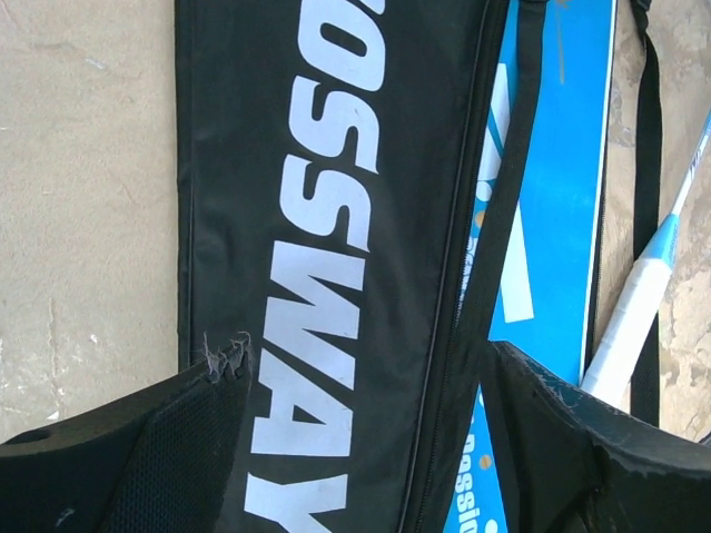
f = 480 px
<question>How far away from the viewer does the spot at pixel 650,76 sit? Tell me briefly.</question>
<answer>Maybe 0.370 m.</answer>
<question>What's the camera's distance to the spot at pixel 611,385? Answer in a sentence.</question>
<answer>The camera is 0.292 m from the spot at pixel 611,385.</answer>
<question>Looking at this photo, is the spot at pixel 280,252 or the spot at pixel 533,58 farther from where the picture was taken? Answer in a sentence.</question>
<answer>The more distant is the spot at pixel 533,58.</answer>
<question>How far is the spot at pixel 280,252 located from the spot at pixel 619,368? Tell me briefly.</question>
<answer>approx 0.226 m</answer>
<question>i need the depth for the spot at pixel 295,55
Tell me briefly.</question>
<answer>Estimated at 0.253 m.</answer>
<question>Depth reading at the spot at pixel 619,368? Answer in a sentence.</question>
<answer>It's about 0.294 m away.</answer>
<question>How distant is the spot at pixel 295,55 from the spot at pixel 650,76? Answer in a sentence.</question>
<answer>It comes to 0.301 m.</answer>
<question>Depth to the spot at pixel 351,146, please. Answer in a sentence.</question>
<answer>I'd say 0.257 m.</answer>
